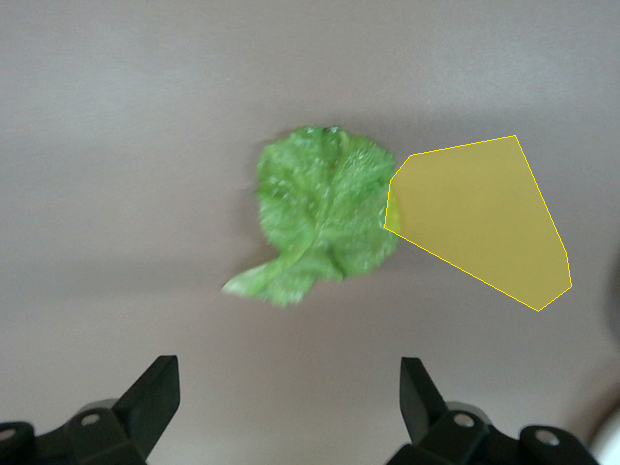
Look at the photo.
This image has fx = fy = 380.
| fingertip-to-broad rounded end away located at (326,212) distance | 0.159 m |
